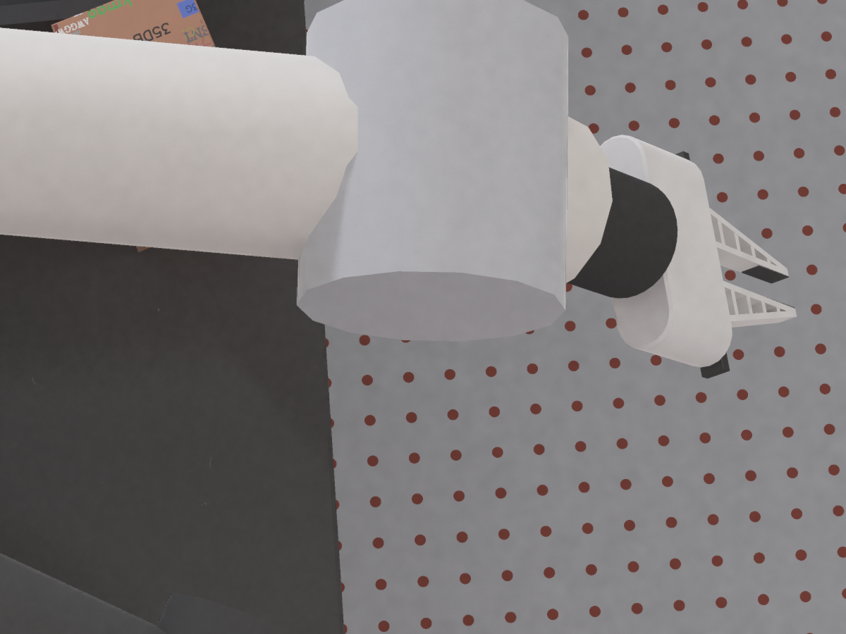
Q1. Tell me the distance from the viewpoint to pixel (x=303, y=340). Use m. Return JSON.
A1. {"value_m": 1.576}

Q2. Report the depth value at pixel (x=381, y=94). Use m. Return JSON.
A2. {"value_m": 1.137}

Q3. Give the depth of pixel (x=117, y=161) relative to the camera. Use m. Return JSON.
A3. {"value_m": 1.130}

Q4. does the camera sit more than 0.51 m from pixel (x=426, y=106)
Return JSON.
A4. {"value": true}

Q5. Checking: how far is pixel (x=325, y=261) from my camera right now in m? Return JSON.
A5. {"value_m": 1.136}

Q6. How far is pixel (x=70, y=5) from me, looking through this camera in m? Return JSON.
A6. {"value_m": 1.499}

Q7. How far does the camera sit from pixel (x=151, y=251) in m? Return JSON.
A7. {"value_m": 1.589}

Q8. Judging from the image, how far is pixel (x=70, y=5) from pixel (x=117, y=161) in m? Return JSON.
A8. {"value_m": 0.389}

